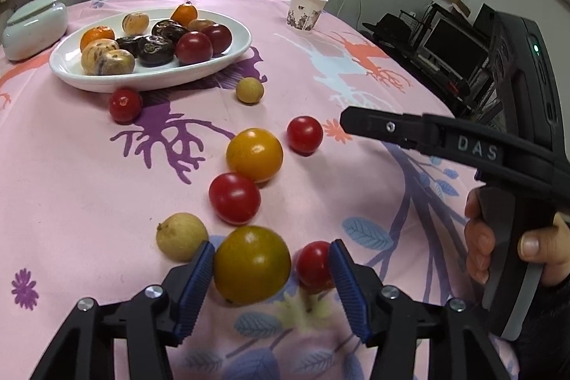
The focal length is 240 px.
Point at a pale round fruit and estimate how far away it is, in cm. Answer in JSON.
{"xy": [180, 236], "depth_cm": 11.5}
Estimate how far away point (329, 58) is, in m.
0.35
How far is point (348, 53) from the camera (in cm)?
38.7
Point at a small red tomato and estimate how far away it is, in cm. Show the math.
Pixel: (233, 194)
Edges: (210, 186), (258, 210)
Span in the image = sqrt((258 - 210)**2 + (210 - 186)**2) = 54 px
Physical span ~ 3.1 cm
Depth = focal length * physical span / span in the image = 240 * 3.1 / 54 = 13.8 cm
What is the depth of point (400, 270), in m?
0.15
